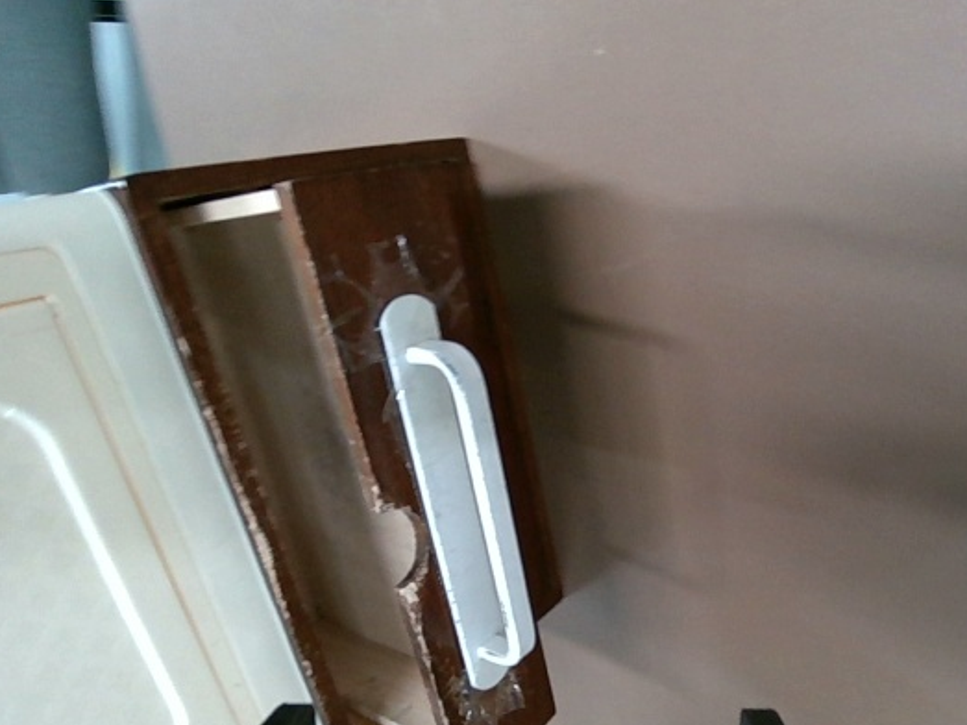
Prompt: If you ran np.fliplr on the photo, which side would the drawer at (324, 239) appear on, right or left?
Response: right

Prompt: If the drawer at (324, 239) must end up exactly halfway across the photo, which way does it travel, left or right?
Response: right

